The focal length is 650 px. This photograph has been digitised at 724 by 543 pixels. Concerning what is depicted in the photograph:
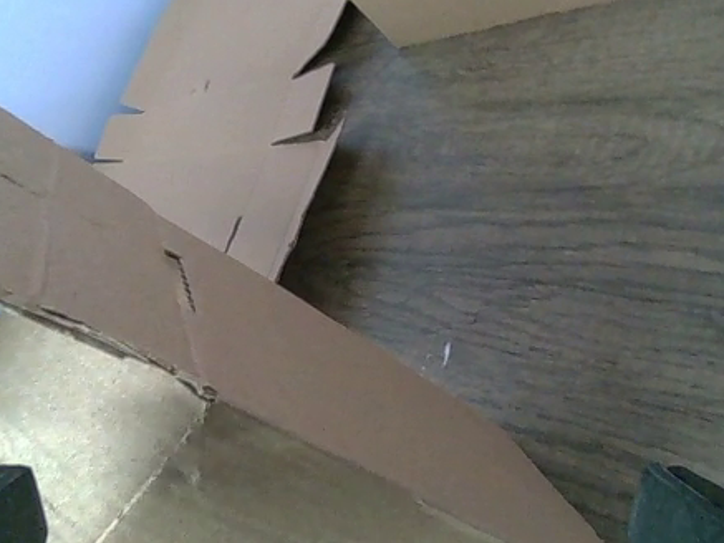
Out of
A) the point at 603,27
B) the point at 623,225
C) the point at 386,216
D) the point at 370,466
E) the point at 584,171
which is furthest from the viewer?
the point at 386,216

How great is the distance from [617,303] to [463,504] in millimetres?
150

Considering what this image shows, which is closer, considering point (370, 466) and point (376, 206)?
point (370, 466)

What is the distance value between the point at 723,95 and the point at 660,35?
0.051m

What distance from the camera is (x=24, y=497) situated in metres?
0.088

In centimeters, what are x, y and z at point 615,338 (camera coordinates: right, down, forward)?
(10.3, 2.7, 26.9)

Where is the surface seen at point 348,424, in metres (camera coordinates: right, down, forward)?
(-0.003, 0.035, 0.146)

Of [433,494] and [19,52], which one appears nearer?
[433,494]

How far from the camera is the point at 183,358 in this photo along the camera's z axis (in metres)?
0.116

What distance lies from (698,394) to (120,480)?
20.8 cm

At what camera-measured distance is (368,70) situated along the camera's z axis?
1.514 ft

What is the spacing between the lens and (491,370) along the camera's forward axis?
11.79 inches

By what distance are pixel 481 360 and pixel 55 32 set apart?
64.7 cm

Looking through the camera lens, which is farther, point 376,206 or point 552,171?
point 376,206

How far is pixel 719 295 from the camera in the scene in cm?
25.1

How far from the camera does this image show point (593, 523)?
24.5cm

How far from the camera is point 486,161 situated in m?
0.354

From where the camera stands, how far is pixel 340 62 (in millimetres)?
489

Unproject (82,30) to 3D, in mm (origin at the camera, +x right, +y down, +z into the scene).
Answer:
(-323, -279, 726)

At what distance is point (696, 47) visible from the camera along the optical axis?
301 mm

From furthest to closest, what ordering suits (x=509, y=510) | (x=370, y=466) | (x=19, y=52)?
(x=19, y=52) → (x=509, y=510) → (x=370, y=466)

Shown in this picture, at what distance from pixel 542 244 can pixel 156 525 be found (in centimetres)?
23.3

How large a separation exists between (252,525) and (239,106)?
18.75 inches
